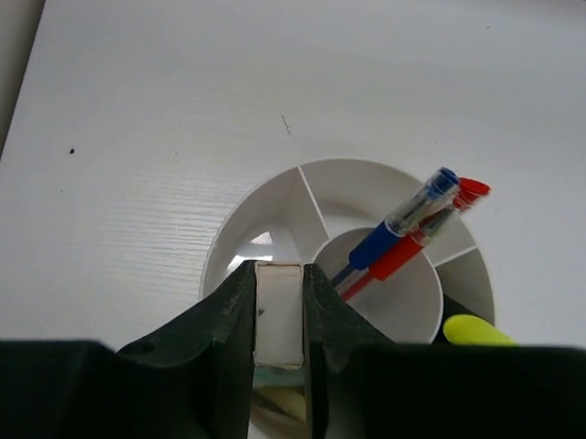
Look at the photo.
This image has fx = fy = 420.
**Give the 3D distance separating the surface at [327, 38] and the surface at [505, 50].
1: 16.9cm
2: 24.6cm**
1

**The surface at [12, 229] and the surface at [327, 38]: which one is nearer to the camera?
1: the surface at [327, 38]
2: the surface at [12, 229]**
2

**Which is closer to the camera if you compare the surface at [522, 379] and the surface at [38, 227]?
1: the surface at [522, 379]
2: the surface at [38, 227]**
1

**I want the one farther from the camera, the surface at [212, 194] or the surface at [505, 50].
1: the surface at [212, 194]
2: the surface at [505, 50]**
2

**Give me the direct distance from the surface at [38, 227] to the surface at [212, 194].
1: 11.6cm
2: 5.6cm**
1

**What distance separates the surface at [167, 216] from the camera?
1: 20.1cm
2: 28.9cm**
2

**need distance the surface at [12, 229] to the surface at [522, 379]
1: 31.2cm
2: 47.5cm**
1

